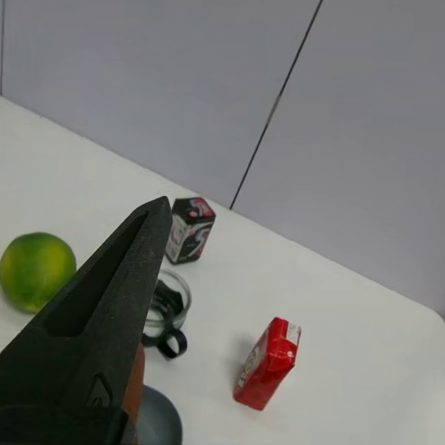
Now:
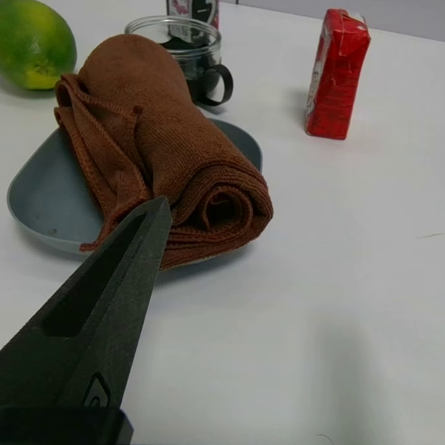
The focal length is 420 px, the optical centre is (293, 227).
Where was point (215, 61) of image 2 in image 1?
[178, 324]
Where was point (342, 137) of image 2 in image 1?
[260, 409]
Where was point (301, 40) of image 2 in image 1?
[268, 269]
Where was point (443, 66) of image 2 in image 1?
[376, 322]
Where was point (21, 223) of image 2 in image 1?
out of view
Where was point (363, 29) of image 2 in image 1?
[291, 355]
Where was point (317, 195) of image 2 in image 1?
out of view
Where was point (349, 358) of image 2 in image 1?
out of view
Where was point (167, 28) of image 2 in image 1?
hidden
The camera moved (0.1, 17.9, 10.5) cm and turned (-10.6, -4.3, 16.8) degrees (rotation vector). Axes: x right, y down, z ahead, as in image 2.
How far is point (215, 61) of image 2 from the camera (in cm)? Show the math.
In image 1: (178, 324)
Lens distortion: small
With the camera's turn undone = (178, 324) rotated by (10.6, 4.3, -16.8) degrees = (234, 268)
Shift in y = 268 - 61 = 207 px
Pixels from centre = 268 - 227 = 41 px
Depth = (focal length * move down - pixels from centre * move ahead) / shift = (420 * 17.9 - 41 * 10.5) / 207 = (7518 - 430.5) / 207 = 7087.5 / 207 = 34.2 cm
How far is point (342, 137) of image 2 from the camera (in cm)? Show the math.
In image 1: (260, 409)
Lens distortion: small
With the camera's turn undone = (260, 409) rotated by (10.6, 4.3, -16.8) degrees = (332, 321)
Shift in y = 321 - 137 = 184 px
Pixels from centre = 321 - 227 = 94 px
Depth = (focal length * move down - pixels from centre * move ahead) / shift = (420 * 17.9 - 94 * 10.5) / 184 = (7518 - 987) / 184 = 6531 / 184 = 35.5 cm
